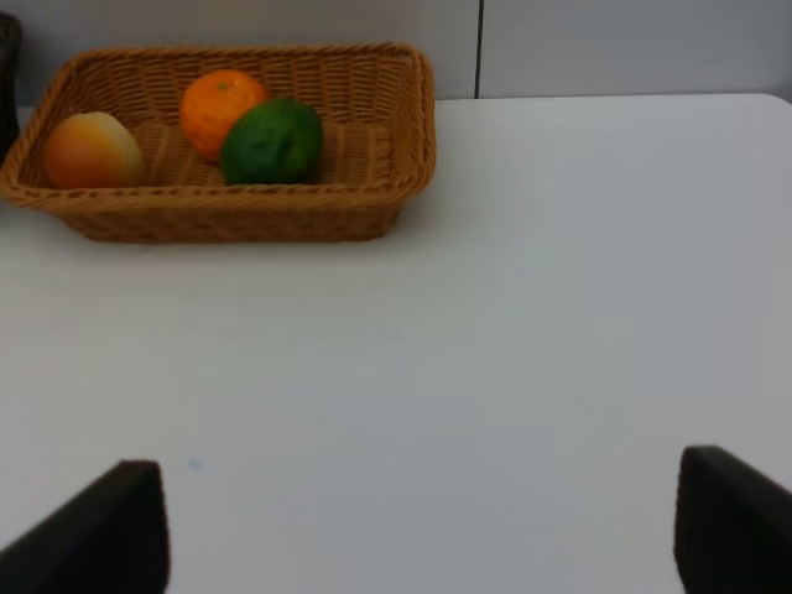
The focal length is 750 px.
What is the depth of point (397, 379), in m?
0.466
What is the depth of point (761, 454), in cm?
42.3
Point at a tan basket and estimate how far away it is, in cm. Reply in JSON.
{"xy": [248, 217], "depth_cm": 51.9}
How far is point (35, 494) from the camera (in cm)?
42.0
